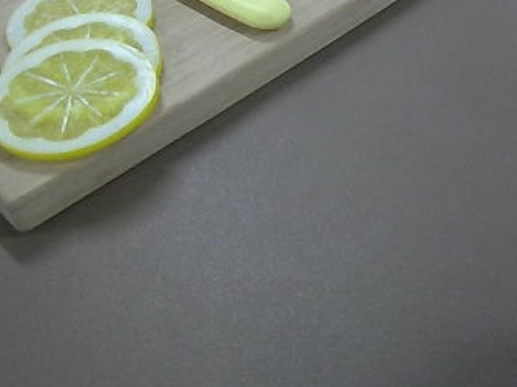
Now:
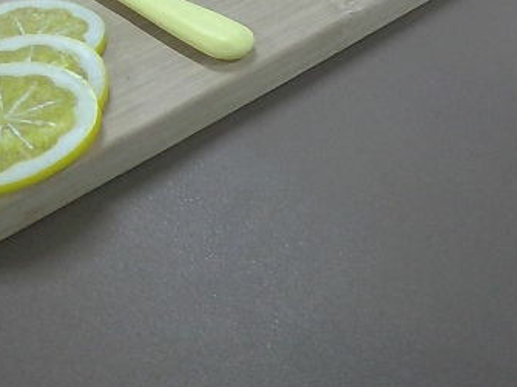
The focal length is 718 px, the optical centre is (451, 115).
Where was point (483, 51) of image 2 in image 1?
[503, 13]
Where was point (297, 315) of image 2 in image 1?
[349, 255]
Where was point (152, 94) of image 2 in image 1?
[201, 64]
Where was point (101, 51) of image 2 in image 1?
[151, 26]
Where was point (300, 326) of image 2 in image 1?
[352, 264]
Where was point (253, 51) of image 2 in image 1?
[290, 21]
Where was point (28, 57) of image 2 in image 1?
[87, 34]
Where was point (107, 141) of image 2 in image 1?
[166, 107]
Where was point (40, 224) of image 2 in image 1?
[111, 184]
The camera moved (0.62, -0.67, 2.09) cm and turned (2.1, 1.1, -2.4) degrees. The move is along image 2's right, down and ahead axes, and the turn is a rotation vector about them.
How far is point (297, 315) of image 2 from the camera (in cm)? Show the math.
Match in image 1: (349, 255)
Lens distortion: small
Corrected for the turn = (349, 255) rotated by (-2.1, -1.1, 2.4) degrees = (328, 278)
Parallax in y = 278 − 315 = -37 px
Pixels from centre = 278 − 115 = 163 px
Depth = (focal length × move down − pixels from centre × move ahead) ÷ parallax = (718 × (-0.67) − 163 × 2.09) ÷ (-37) = (-481.06 − 340.67) ÷ (-37) = -821.73 ÷ (-37) = 22.2 cm
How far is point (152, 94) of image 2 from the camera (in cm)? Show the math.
Match in image 1: (201, 64)
Lens distortion: small
Corrected for the turn = (201, 64) rotated by (-2.1, -1.1, 2.4) degrees = (188, 79)
Parallax in x = 188 − 152 = 36 px
Pixels from centre = 188 − 451 = -263 px
Depth = (focal length × move right − pixels from centre × move ahead) ÷ parallax = (718 × 0.62 − (-263) × 2.09) ÷ 36 = (445.16 − (-549.67)) ÷ 36 = 994.83 ÷ 36 = 27.6 cm
